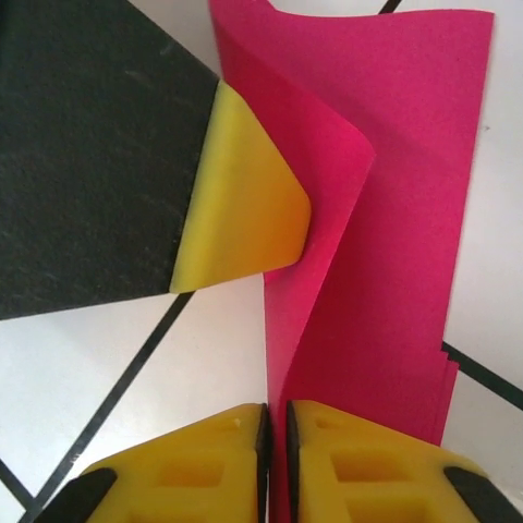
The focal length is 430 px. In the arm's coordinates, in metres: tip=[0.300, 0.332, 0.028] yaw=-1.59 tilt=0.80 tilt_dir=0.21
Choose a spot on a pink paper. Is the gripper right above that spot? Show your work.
Pink paper: pixel (367, 102)
Where the gripper would land: (288, 422)
Offset right in the image ≈ 0.026 m
Offset up in the image ≈ 0.087 m
Image right, in the arm's axes = (cos(yaw), sin(yaw)) = (cos(-1.59), sin(-1.59)) = (-0.019, -1.000)
Image up, in the arm's axes = (-sin(yaw), cos(yaw)) = (1.000, -0.019)
Move = offset right × image right + offset up × image up = 0.026 × (-0.019, -1.000) + 0.087 × (1.000, -0.019) = (0.087, -0.028) m
Goal = tip + move = (0.300, 0.332) + (0.087, -0.028) = (0.387, 0.304) m
Length of the move = √(0.087² + (-0.028)²) = 0.091 m
Lined up (within 0.02 m)? 0.091 ≥ 0.02, so no
